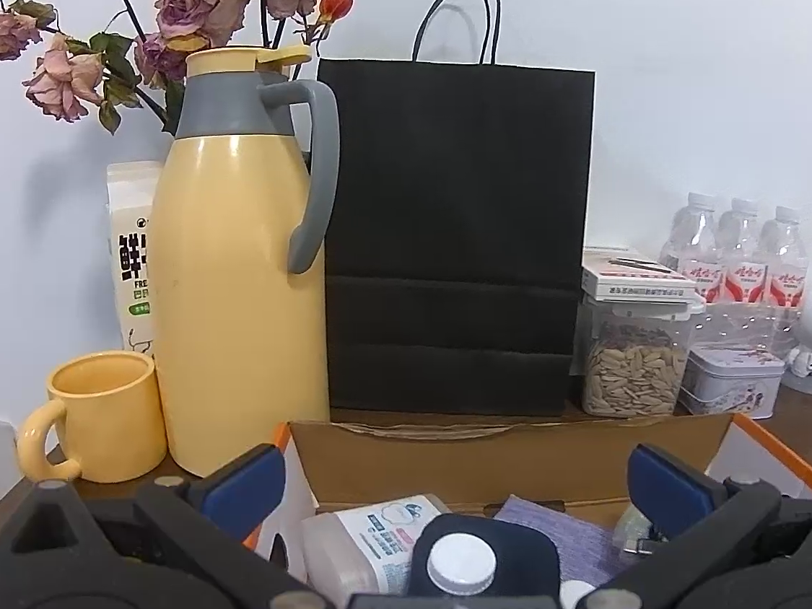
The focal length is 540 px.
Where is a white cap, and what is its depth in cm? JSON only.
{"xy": [462, 564], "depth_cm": 21.6}
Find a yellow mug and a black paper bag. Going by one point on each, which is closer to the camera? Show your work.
Yellow mug: at (101, 408), depth ≈ 32.3 cm
Black paper bag: at (458, 216), depth ≈ 47.6 cm
Comparison: 32.3 < 47.6
Closer to the camera: yellow mug
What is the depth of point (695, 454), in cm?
37.3
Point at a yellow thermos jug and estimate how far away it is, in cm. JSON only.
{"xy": [237, 225], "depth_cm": 32.7}
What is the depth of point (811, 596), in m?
0.052
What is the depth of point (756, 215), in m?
0.562
